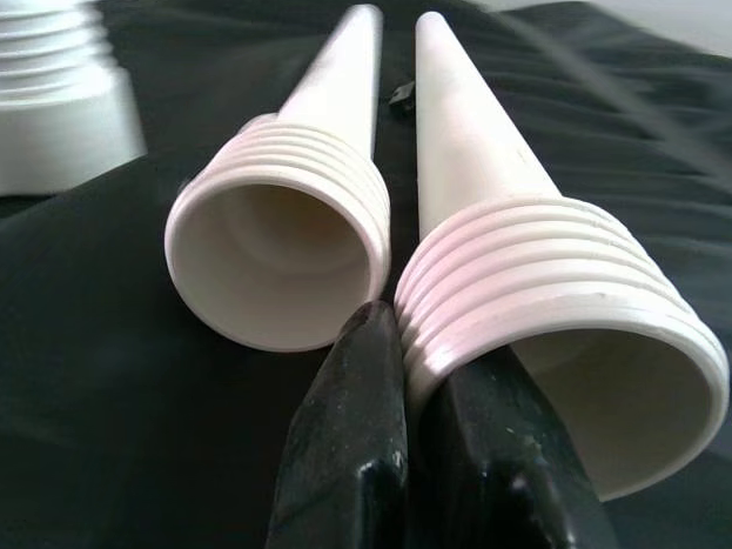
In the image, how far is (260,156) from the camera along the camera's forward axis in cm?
9.1

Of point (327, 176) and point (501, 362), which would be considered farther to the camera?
point (327, 176)

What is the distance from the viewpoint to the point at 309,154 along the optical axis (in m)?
0.096

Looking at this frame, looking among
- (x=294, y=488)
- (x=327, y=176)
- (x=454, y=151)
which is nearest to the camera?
(x=294, y=488)

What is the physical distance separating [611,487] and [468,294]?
0.044 metres

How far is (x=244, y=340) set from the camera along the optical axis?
113 mm

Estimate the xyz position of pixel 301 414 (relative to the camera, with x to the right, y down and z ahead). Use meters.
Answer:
(-0.009, 0.020, 0.067)

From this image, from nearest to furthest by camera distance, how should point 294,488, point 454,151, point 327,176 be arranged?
point 294,488 < point 327,176 < point 454,151

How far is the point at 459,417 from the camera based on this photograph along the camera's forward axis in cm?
6.2

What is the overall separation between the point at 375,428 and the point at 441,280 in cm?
2.6

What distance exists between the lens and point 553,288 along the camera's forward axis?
6.3cm

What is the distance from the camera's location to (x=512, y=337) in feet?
0.206

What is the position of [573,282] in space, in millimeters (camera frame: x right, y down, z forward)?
(28, 1, 64)

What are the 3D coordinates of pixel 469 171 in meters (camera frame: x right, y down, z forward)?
(0.026, -0.026, 0.118)

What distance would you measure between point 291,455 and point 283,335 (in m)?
0.054

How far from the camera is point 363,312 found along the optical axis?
7.9cm

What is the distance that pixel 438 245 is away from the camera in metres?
0.080

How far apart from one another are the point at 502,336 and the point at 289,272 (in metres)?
0.079

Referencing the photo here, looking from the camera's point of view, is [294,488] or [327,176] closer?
[294,488]

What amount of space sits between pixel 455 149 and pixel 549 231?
0.070 metres

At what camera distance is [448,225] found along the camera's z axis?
0.266 ft

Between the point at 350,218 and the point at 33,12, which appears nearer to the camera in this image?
the point at 350,218
